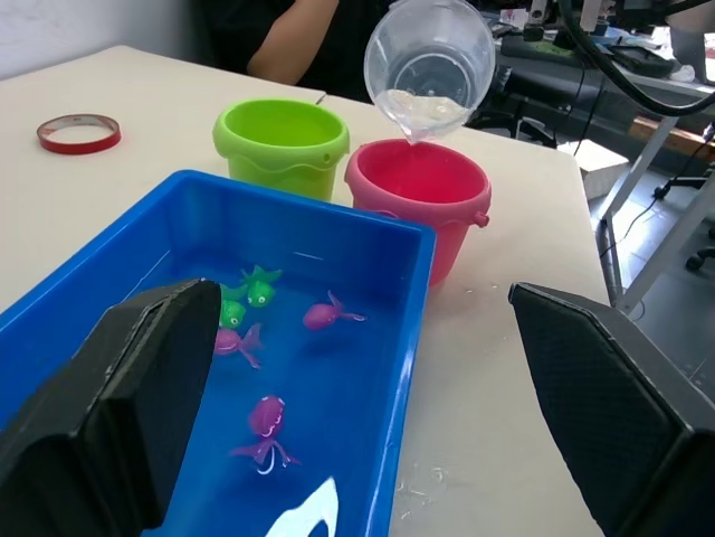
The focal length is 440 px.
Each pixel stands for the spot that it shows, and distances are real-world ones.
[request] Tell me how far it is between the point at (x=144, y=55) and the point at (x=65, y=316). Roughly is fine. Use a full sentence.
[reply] distance from the point at (x=144, y=55) to the point at (x=65, y=316) is roughly 732 millimeters
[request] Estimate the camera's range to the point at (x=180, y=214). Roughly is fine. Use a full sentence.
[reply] The picture puts the point at (x=180, y=214) at a depth of 316 millimeters.
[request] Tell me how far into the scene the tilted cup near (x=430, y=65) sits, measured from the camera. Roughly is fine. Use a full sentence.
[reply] The camera is separated from the tilted cup near (x=430, y=65) by 359 millimeters.
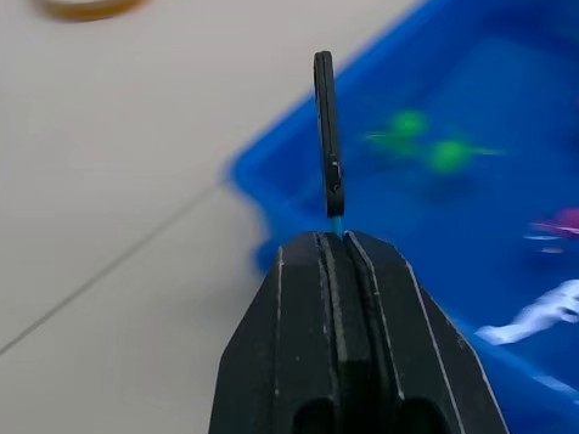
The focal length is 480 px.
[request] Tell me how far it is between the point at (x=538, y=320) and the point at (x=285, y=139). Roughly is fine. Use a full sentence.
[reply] distance from the point at (x=538, y=320) to the point at (x=285, y=139) is roughly 144 millimeters
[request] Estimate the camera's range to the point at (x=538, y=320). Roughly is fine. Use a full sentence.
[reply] The picture puts the point at (x=538, y=320) at a depth of 214 millimeters.
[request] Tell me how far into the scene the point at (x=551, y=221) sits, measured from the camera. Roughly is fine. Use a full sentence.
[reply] The camera is separated from the point at (x=551, y=221) by 243 millimeters.
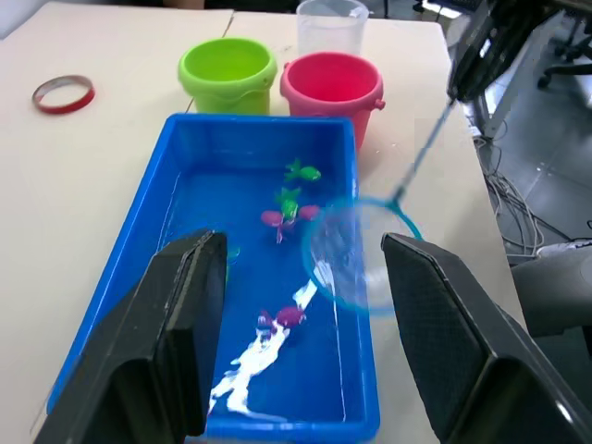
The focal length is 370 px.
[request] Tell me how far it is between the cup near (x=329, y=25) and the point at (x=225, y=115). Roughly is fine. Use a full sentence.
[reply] distance from the cup near (x=329, y=25) to the point at (x=225, y=115) is roughly 242 millimeters
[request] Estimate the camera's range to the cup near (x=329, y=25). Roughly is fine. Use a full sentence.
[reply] The picture puts the cup near (x=329, y=25) at a depth of 508 millimeters.
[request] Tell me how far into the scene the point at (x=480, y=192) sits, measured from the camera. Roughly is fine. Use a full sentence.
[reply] The camera is separated from the point at (x=480, y=192) by 414 millimeters.
